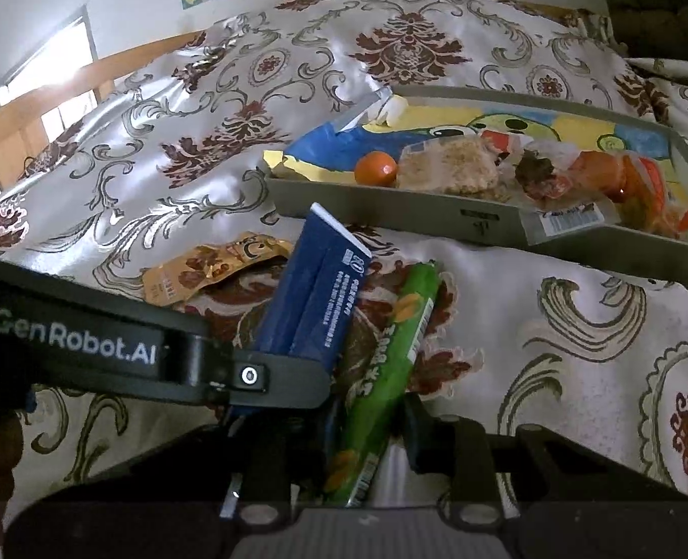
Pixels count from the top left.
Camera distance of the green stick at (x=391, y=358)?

around 14.9 centimeters

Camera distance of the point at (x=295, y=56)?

around 47.1 centimeters

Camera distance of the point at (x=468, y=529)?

around 4.7 centimeters

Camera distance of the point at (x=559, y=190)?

around 19.0 centimeters

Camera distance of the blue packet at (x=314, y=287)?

around 16.1 centimeters

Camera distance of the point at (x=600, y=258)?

around 17.5 centimeters

